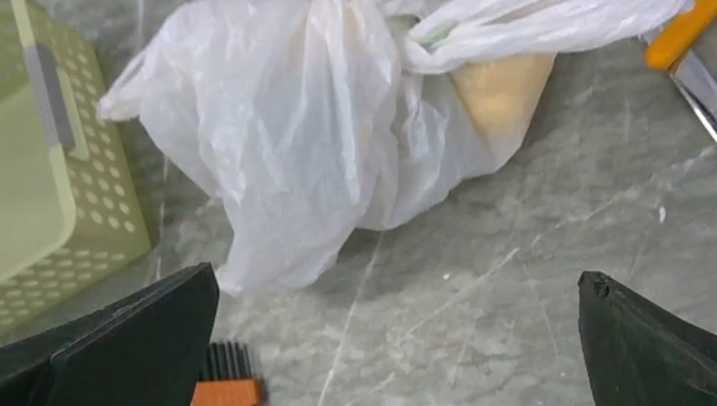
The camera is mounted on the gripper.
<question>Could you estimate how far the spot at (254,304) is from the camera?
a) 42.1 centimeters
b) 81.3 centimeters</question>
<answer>a) 42.1 centimeters</answer>
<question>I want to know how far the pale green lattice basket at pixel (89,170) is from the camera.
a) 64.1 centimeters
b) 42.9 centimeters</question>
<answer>b) 42.9 centimeters</answer>
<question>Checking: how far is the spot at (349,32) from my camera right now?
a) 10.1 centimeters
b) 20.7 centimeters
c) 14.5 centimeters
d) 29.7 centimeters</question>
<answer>d) 29.7 centimeters</answer>
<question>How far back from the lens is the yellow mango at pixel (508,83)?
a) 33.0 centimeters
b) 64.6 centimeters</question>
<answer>a) 33.0 centimeters</answer>
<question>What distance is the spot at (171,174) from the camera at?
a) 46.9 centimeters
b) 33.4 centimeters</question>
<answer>a) 46.9 centimeters</answer>
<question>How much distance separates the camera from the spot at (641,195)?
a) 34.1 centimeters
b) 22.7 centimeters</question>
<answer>a) 34.1 centimeters</answer>
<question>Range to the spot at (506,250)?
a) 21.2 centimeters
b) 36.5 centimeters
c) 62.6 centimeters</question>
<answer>b) 36.5 centimeters</answer>
